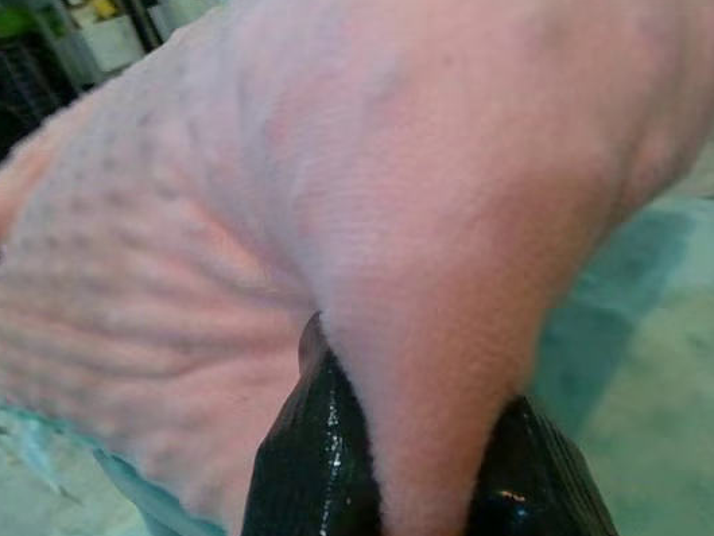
Query: please estimate depth for point [132, 189]
Answer in cm. Return JSON.
Result: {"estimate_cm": 13.3}
Query: What's the distance to point [493, 135] from the camera position in cm? Return JSON.
Result: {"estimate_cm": 6.5}
Query: What's the distance to point [515, 218] from the camera position in cm? Return JSON.
Result: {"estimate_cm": 6.1}
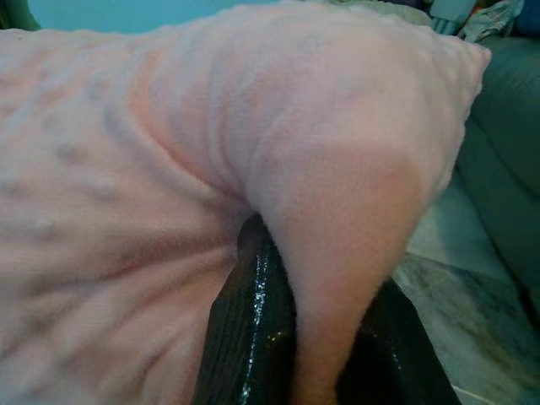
Query: please estimate depth for point [224, 73]
Answer in cm. Return JSON.
Result: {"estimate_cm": 8.8}
Query: What's the distance to point [85, 357] from the camera position in cm? Return JSON.
Result: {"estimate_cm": 9.1}
Query: What's the distance to point [182, 180] from the camera position in cm? Return JSON.
Result: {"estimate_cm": 9.9}
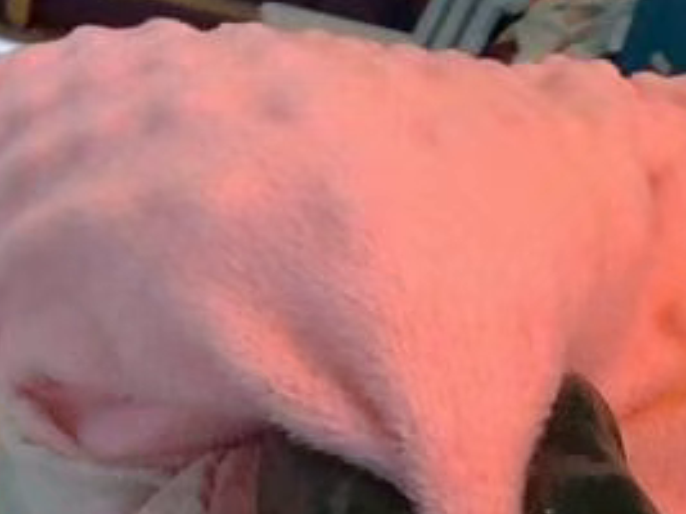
Query: please estimate depth for point [24, 451]
Answer in cm. Return JSON.
Result: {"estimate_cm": 13.7}
Query: What's the distance to point [677, 386] from the camera position in cm? Return JSON.
Result: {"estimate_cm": 11.1}
Query: What's the distance to point [527, 492] from the camera position in cm? Return JSON.
Result: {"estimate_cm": 7.3}
